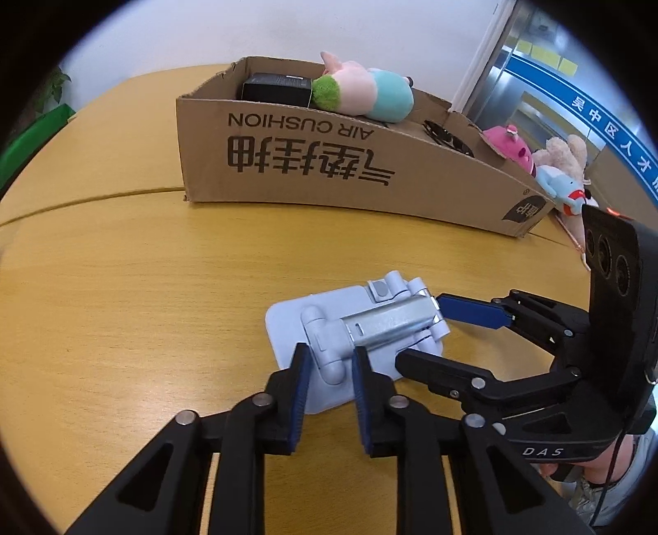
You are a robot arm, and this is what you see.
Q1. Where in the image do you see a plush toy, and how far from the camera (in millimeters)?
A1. (362, 92), 301 millimetres

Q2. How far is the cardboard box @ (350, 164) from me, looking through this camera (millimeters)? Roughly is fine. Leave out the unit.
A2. 169

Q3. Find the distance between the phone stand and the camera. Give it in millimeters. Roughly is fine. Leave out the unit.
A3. 132

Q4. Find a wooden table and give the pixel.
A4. (122, 309)

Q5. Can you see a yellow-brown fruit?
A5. No.

